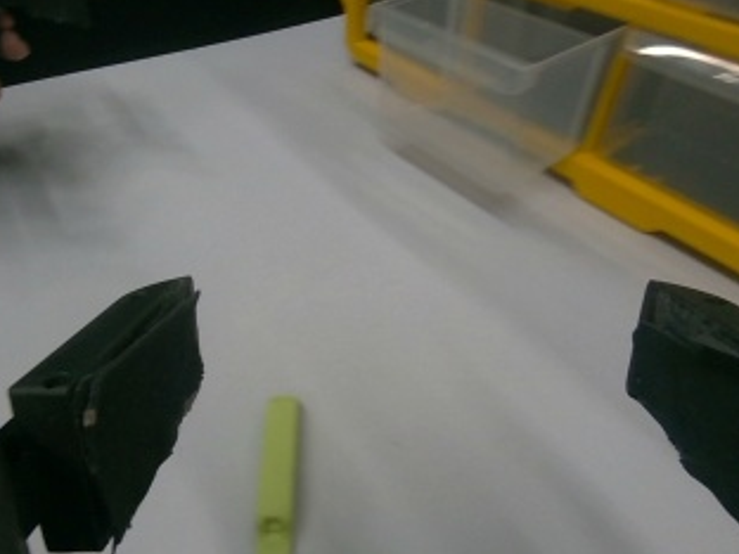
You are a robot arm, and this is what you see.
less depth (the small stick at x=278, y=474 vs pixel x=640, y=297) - The small stick at x=278, y=474
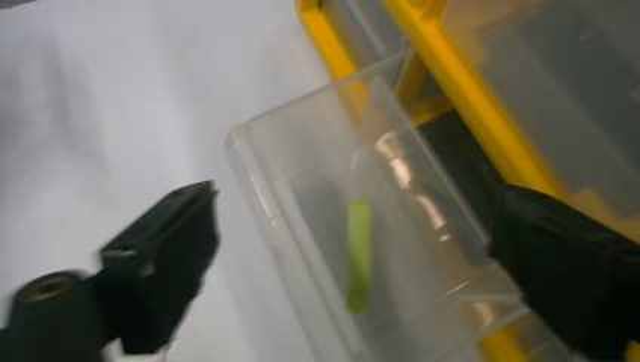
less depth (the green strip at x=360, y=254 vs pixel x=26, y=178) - The green strip at x=360, y=254
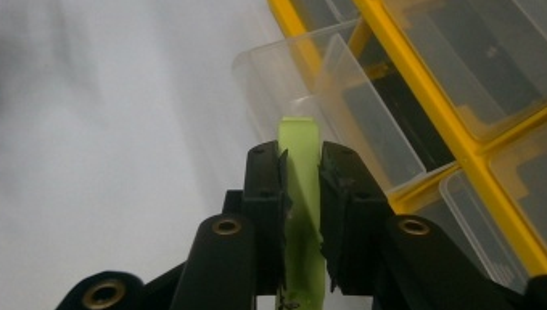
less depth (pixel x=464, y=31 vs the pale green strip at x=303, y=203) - The pale green strip at x=303, y=203
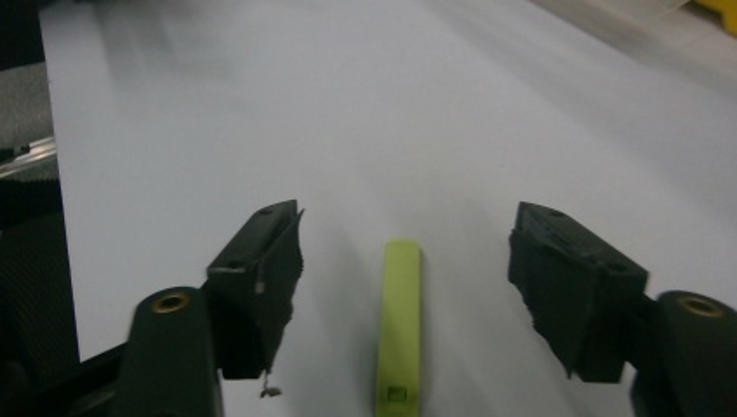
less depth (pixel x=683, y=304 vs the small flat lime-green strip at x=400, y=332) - Pixel x=683, y=304
